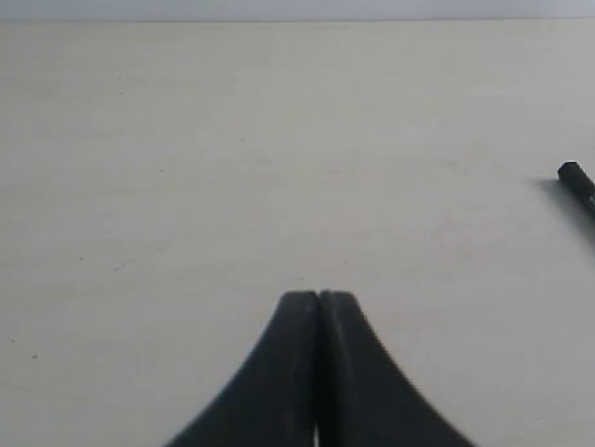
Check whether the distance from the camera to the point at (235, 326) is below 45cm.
yes
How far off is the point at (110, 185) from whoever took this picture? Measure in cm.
42.7cm
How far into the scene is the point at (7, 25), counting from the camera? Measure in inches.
23.8in
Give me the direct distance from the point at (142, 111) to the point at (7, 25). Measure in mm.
211mm
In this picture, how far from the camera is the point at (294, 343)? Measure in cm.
9.6cm
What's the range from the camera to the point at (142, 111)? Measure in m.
0.501m
